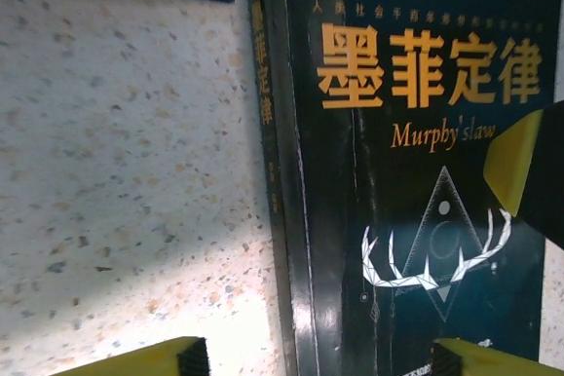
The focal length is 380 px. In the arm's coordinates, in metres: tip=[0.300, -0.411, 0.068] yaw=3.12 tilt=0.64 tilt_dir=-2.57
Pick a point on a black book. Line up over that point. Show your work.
Black book: pixel (429, 179)
Spot straight below the gripper: (243, 296)
Offset right in the image ≈ 0.073 m
Offset up in the image ≈ 0.041 m
Image right, in the arm's axes = (cos(yaw), sin(yaw)) = (cos(3.12), sin(3.12)) = (-1.000, 0.022)
Image up, in the arm's axes = (-sin(yaw), cos(yaw)) = (-0.022, -1.000)
Move = offset right × image right + offset up × image up = 0.073 × (-1.000, 0.022) + 0.041 × (-0.022, -1.000) = (-0.074, -0.039) m
Goal = tip + move = (0.300, -0.411) + (-0.074, -0.039) = (0.226, -0.450) m
Distance to move = √((-0.074)² + (-0.039)²) = 0.084 m
Lined up before moving (within 0.02 m)? 0.084 ≥ 0.02, so no
